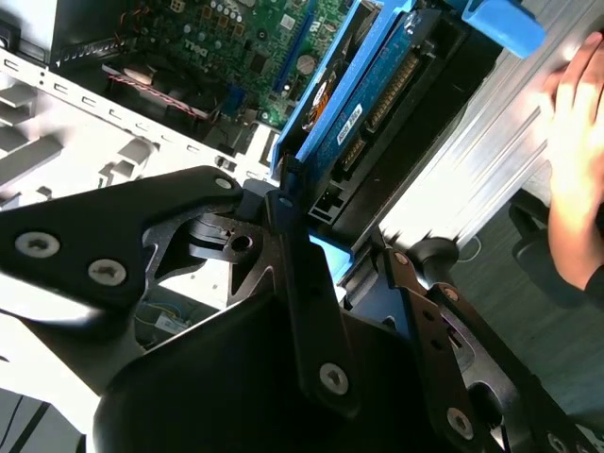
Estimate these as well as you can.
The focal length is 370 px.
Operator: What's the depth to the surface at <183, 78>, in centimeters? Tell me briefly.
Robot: The camera is separated from the surface at <183, 78> by 34.9 cm.
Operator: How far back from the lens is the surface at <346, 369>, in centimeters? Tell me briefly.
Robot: Measured from the camera, the surface at <346, 369> is 6.9 cm away.
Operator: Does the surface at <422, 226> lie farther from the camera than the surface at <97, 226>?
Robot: Yes
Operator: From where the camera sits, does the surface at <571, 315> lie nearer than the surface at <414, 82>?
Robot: No
